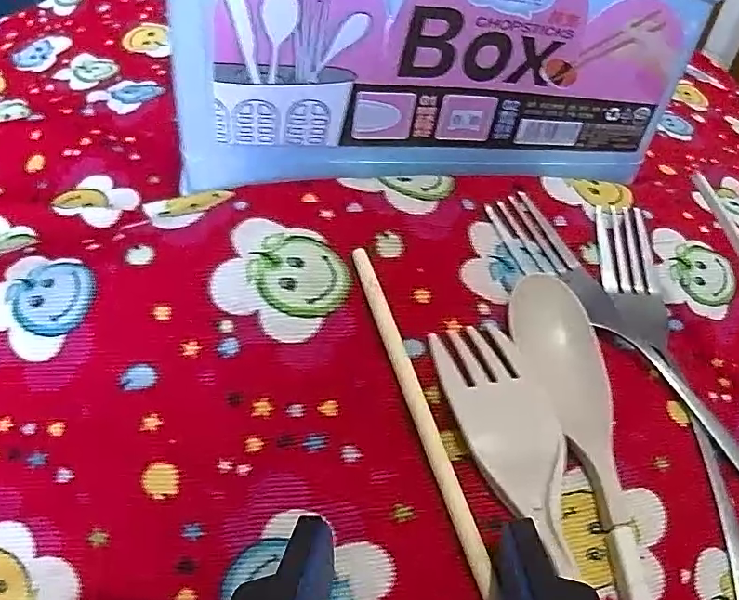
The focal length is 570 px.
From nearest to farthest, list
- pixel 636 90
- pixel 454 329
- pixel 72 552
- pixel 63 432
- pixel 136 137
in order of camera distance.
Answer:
1. pixel 72 552
2. pixel 63 432
3. pixel 454 329
4. pixel 636 90
5. pixel 136 137

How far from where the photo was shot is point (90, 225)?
19.2cm

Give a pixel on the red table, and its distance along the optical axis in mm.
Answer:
(15,400), 135 mm

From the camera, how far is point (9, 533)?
0.365 feet

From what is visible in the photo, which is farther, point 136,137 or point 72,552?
point 136,137

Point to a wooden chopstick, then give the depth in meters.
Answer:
(433, 437), 0.134 meters

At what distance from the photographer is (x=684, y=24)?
0.17 m

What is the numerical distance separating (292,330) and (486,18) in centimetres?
10.9

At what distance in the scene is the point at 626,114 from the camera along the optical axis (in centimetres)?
19.8

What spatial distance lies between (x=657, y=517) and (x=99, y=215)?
206 mm

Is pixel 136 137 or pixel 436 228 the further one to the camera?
pixel 136 137

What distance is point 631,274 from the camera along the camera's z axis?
0.19 meters

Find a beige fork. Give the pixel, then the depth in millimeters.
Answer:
(498, 410), 137 millimeters

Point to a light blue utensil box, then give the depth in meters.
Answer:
(424, 1), 0.151 meters

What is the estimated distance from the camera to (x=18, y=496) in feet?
0.39

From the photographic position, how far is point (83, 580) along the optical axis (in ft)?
0.35

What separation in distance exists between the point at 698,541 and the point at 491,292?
0.10 meters

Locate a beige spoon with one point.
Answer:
(573, 391)

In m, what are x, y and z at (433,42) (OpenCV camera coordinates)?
(0.018, -0.079, 0.163)

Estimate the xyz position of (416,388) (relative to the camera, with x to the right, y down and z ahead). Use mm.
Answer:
(12, 22, 143)

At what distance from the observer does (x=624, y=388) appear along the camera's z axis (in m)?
0.16

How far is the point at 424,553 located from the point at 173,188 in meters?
0.16
